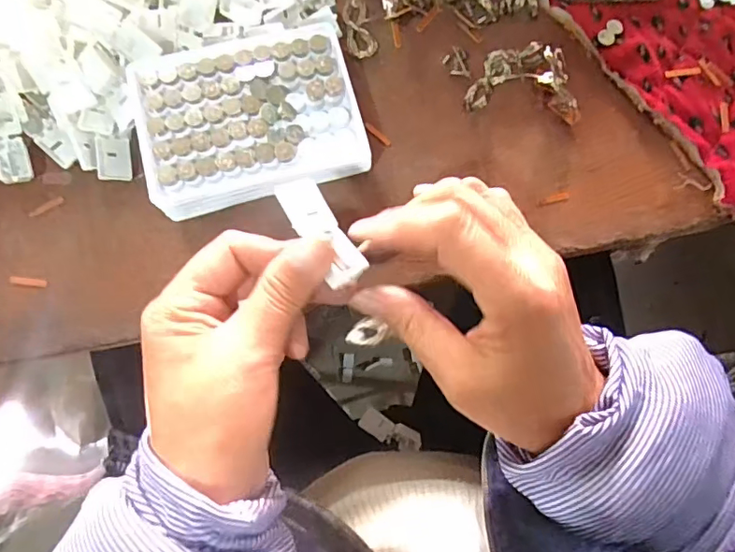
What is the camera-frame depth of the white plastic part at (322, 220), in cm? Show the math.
Opposite edges: (289, 182), (353, 284)
Physical size across the view: about 5.7 cm
Size in pixels = sqrt((353 - 289)^2 + (284 - 182)^2) = 120 px
Focal length: about 520 px
Depth = focal length * physical size / size in pixels = 520 * 5.7 / 120 = 24.7 cm
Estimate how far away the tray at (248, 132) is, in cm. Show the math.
Opposite edges: (139, 146), (354, 92)
Physical size across the view: about 13.9 cm
Size in pixels = sqrt((354 - 139)^2 + (146 - 92)^2) = 222 px
Depth = focal length * physical size / size in pixels = 520 * 13.9 / 222 = 32.6 cm
